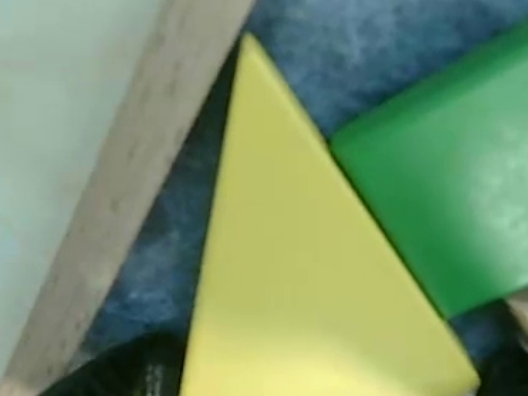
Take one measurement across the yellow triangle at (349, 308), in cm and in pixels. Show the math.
Actual span ≈ 3.8 cm
Endpoints: (200, 282), (445, 325)
Span in the image = sqrt((445 - 200)^2 + (325 - 282)^2) = 249 px
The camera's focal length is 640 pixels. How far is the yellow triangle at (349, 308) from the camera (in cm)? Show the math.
Depth = focal length * actual span / span in the image = 640 * 3.8 / 249 = 9.8 cm
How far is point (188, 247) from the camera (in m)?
0.10
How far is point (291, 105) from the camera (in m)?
0.08
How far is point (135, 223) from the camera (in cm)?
9.5
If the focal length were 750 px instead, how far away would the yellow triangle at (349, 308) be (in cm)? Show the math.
Depth = focal length * actual span / span in the image = 750 * 3.8 / 249 = 11.4 cm
